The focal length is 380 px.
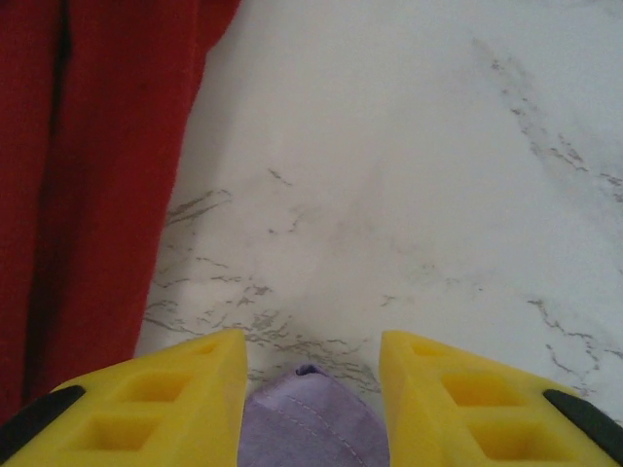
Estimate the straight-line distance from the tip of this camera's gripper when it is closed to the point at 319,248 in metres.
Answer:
0.032

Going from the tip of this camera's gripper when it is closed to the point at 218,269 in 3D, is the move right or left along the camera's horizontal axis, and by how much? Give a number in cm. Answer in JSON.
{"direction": "left", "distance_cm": 2.8}

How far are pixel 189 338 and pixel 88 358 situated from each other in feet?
0.106

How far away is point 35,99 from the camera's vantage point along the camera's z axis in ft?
0.234

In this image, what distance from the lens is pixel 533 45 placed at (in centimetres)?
11.6

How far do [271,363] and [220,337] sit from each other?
37mm

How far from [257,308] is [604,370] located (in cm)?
12.2

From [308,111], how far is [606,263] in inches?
4.39

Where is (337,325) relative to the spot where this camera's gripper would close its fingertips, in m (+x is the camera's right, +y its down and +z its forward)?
(0.007, -0.001, 0.023)

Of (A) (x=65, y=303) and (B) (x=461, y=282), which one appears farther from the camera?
(B) (x=461, y=282)

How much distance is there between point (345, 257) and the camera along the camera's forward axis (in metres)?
0.116

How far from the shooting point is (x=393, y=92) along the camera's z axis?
113 mm

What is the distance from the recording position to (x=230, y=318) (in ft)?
0.375

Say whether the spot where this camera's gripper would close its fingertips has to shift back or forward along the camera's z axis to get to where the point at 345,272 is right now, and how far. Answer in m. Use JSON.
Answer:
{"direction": "forward", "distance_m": 0.022}

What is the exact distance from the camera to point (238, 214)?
0.111 m

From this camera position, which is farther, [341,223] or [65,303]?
[341,223]

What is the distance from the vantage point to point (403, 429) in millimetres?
75

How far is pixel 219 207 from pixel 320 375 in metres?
0.059

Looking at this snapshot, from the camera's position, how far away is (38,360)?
7.8cm

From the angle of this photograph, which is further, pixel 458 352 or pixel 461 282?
pixel 461 282

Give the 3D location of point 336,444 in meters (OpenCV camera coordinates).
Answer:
(0.008, 0.066, 0.118)

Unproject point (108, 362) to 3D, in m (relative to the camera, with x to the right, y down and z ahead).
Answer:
(-0.048, 0.031, 0.089)

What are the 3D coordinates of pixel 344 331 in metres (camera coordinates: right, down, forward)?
(0.011, 0.031, 0.119)

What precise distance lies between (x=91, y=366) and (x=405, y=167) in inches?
3.84

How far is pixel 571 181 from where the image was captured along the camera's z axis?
0.122 m
